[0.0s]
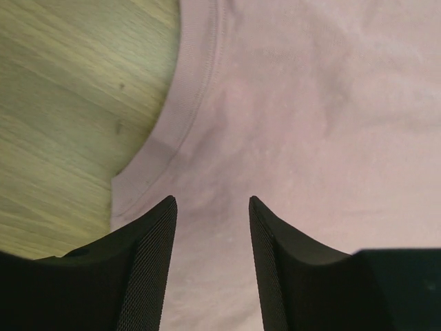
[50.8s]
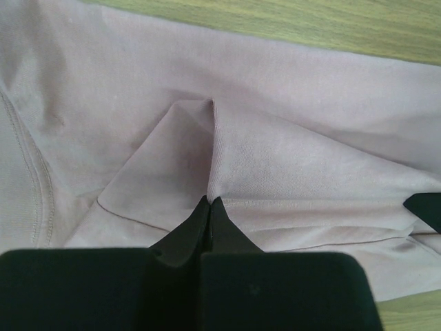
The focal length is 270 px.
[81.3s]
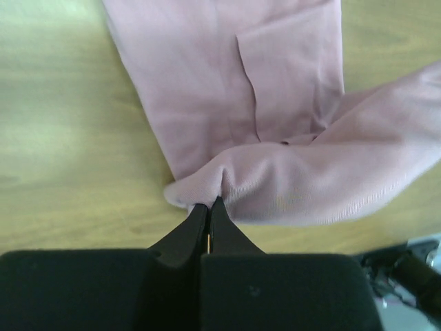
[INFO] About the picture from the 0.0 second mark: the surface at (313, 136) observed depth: 21 cm
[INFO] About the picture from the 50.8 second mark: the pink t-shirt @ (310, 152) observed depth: 17 cm
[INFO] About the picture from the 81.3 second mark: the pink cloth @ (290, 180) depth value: 15 cm
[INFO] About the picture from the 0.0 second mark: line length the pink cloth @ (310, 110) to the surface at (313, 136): 2 cm
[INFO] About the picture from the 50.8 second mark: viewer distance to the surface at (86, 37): 14 cm
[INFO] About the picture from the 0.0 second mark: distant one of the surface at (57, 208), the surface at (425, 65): The surface at (425, 65)
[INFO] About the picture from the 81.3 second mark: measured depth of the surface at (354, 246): 45 cm
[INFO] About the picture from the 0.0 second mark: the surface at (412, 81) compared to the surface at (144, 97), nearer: The surface at (144, 97)
